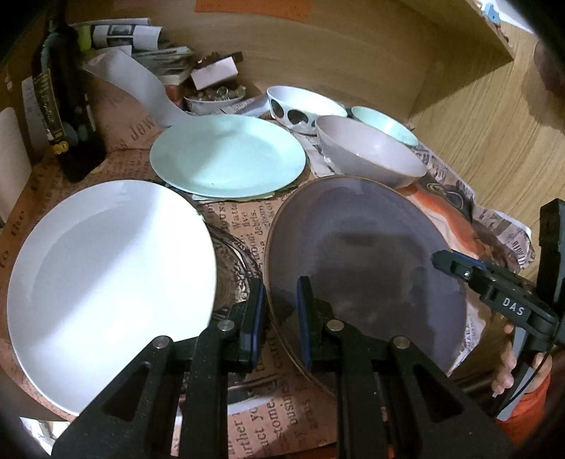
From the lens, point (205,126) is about 27.3 cm away.
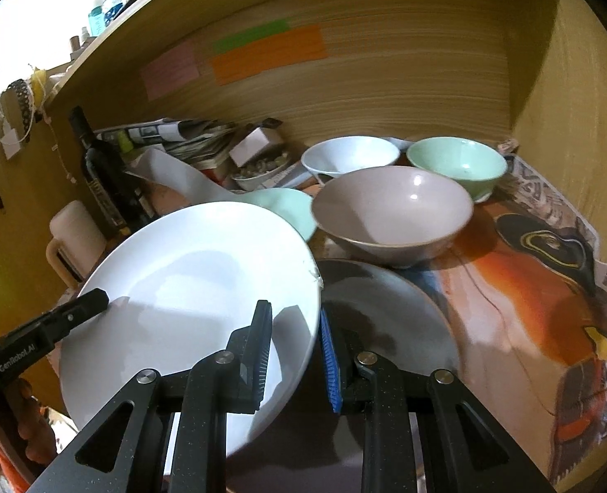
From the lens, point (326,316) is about 10.3 cm away.
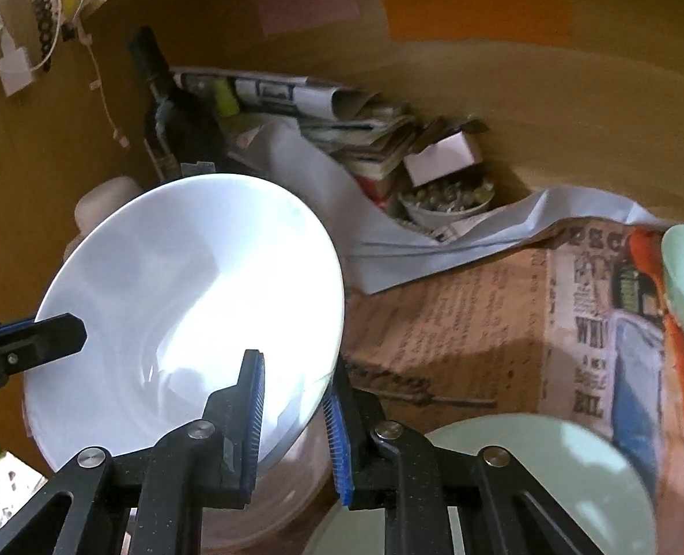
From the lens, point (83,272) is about 14.4 cm away.
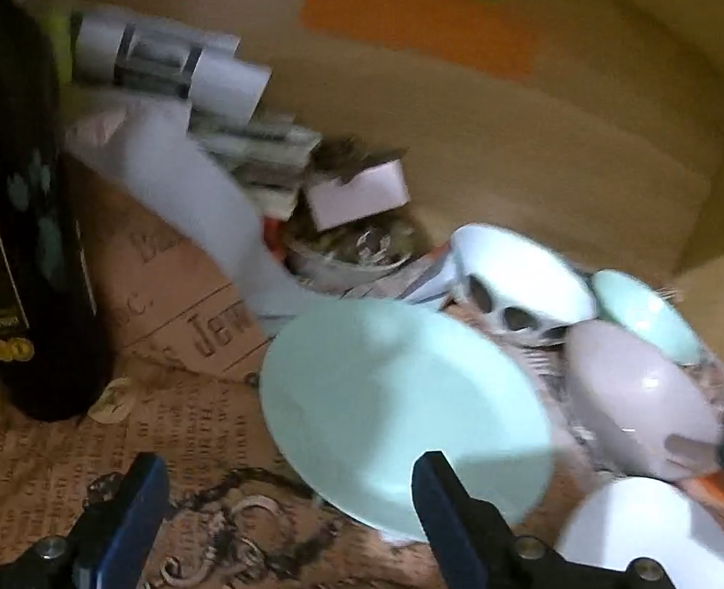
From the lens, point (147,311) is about 22.4 cm away.
